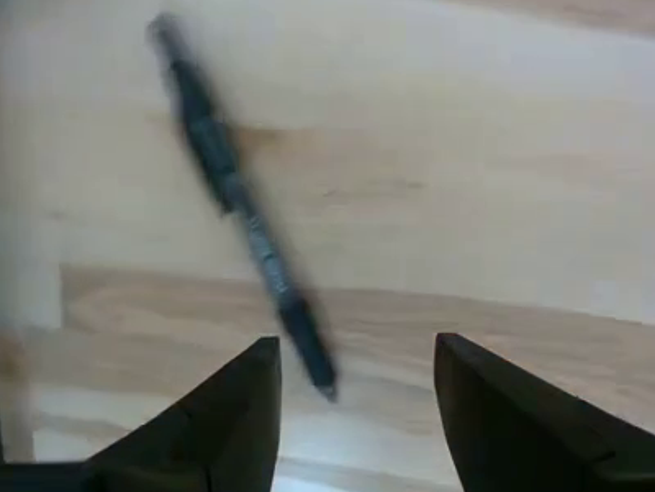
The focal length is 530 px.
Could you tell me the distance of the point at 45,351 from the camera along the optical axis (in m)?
0.210

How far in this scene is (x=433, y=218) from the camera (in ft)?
0.593

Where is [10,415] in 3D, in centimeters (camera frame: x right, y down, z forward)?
(-14.0, 7.5, 22.5)

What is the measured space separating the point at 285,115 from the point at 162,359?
0.359 ft

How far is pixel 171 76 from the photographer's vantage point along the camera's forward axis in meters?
0.165

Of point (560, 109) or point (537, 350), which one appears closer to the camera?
point (560, 109)

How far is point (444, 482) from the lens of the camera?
0.228 m

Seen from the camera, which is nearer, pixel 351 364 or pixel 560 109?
pixel 560 109

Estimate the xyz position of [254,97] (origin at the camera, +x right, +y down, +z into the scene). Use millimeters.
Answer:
(-23, -46, 167)

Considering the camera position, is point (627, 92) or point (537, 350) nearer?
point (627, 92)

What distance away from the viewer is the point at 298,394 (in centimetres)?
21.3

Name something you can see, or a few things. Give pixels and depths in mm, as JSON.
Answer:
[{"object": "dark pen", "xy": [241, 220], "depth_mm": 183}]

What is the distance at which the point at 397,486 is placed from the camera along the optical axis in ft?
0.755

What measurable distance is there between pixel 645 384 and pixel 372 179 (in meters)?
0.132

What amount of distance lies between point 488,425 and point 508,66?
0.117m

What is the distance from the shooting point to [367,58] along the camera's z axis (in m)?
0.161

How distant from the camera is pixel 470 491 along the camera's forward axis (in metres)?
0.089

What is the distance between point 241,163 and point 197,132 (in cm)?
1.7
